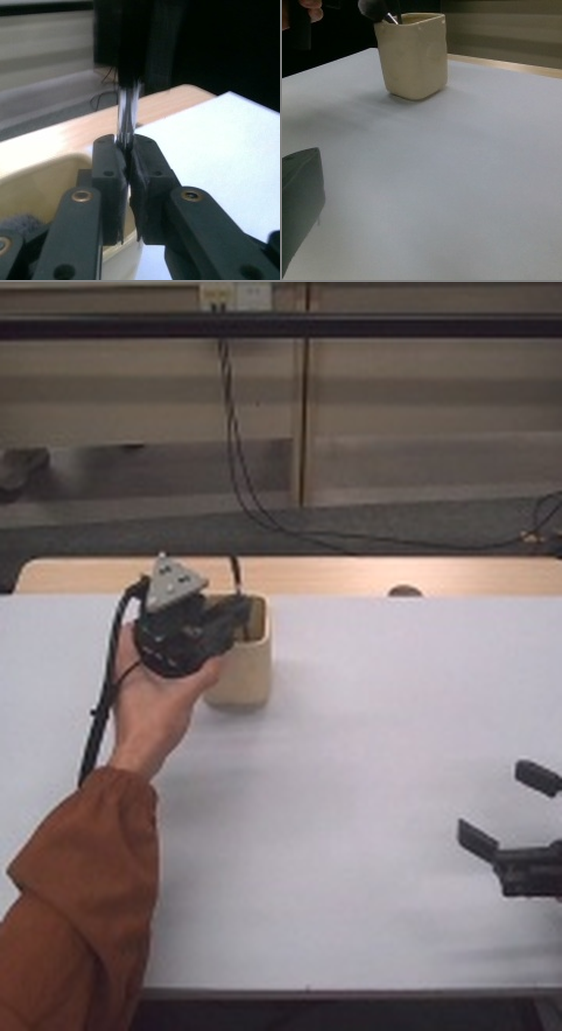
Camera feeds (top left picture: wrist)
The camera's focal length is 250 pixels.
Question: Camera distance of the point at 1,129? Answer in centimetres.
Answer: The point at 1,129 lies at roughly 141.4 centimetres from the camera.

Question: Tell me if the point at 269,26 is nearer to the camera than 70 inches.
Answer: Yes.

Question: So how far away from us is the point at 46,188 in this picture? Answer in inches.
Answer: From where the picture was taken, the point at 46,188 is about 6.8 inches away.

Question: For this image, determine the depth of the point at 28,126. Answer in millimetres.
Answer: The point at 28,126 sits 1476 millimetres from the camera.

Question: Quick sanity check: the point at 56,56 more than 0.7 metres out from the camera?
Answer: Yes.

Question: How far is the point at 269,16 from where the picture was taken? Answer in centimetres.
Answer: The range from the camera to the point at 269,16 is 91.7 centimetres.

